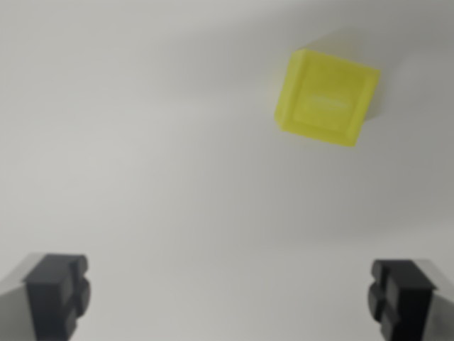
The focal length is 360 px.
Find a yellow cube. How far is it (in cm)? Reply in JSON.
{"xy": [327, 94], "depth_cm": 24.2}
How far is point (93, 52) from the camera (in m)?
0.286
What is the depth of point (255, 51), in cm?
28.6
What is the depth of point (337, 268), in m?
0.339
